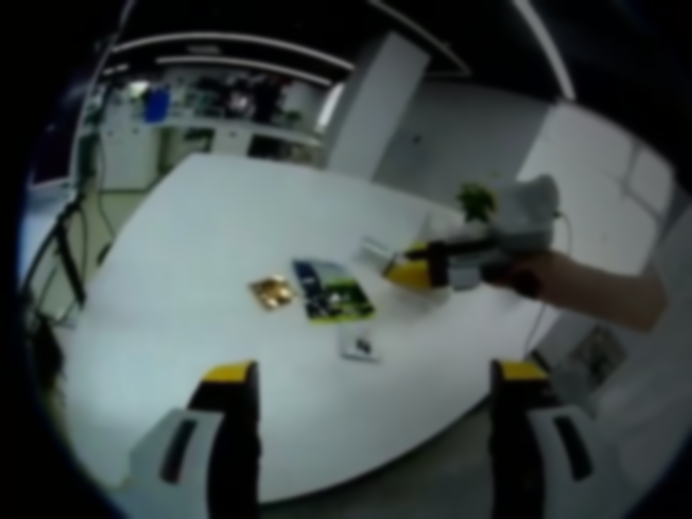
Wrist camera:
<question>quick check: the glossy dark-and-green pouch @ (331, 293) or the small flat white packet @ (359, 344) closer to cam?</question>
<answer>The small flat white packet</answer>
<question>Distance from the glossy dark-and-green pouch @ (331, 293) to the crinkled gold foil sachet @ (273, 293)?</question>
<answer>Around 99 mm</answer>
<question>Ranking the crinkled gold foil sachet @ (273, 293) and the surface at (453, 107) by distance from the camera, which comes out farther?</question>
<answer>The surface at (453, 107)</answer>
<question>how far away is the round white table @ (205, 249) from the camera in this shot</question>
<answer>Around 334 mm</answer>
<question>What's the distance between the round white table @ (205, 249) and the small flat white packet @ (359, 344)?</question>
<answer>Around 314 mm</answer>
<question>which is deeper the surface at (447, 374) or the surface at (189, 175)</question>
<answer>The surface at (189, 175)</answer>
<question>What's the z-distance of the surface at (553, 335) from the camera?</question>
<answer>Around 1646 mm</answer>
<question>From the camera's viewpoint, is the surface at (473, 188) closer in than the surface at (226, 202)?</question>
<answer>Nope</answer>
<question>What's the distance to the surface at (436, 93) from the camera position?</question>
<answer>Around 2654 mm</answer>
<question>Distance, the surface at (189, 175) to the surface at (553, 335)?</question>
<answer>Around 2830 mm</answer>
